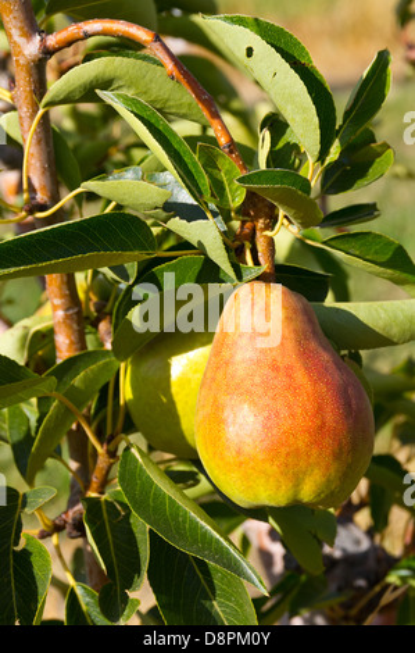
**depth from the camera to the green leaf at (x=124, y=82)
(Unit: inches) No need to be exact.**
21 in

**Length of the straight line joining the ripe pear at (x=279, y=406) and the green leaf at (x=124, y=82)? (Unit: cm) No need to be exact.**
16 cm

